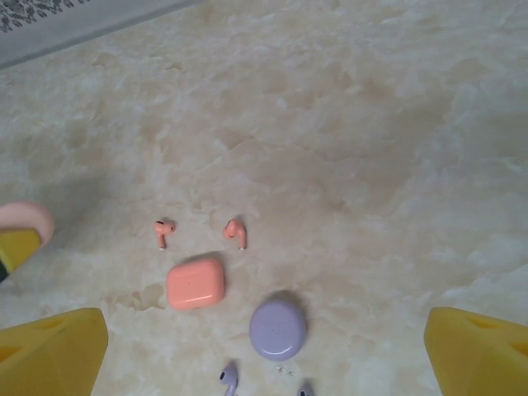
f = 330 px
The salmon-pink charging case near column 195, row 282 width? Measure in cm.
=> approximately 5.8 centimeters
